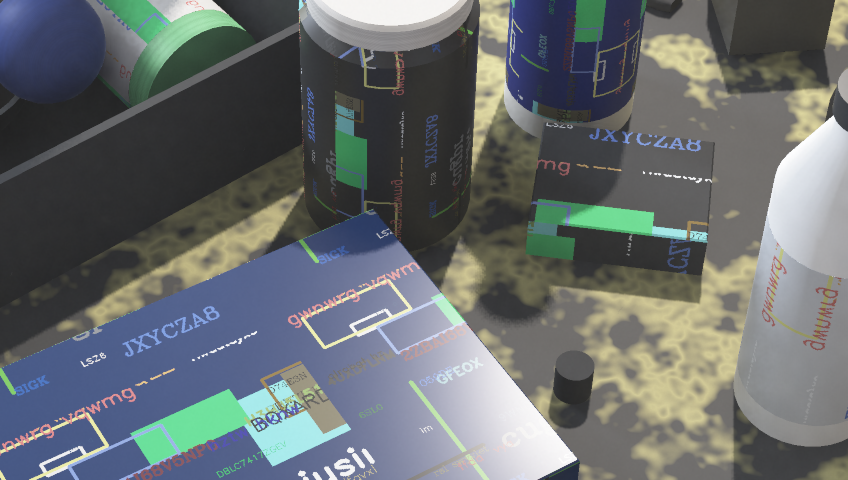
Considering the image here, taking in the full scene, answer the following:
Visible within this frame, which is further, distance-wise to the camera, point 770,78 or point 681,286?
point 770,78

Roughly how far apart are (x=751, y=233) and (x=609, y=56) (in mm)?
109

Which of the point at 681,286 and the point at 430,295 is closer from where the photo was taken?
the point at 430,295

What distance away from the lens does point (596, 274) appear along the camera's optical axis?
0.998 m

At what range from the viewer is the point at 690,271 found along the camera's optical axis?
0.997 meters

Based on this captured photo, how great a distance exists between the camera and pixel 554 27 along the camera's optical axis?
1.004m

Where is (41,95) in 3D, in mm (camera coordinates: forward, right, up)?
(996, -180, 68)

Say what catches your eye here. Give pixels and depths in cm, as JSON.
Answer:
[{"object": "box", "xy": [621, 199], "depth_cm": 99.8}, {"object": "cap", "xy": [573, 377], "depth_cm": 93.3}]

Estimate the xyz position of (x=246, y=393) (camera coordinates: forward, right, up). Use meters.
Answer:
(0.861, -0.072, -0.062)

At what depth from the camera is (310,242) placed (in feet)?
3.012

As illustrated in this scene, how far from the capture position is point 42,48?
0.980 meters

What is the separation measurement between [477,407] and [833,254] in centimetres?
15.5

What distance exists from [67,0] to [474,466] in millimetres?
315

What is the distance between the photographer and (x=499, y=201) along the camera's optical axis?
1.029 metres

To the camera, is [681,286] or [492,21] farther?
[492,21]

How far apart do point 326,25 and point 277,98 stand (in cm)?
11.4

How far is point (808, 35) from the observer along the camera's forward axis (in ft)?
3.606

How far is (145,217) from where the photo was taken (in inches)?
39.63
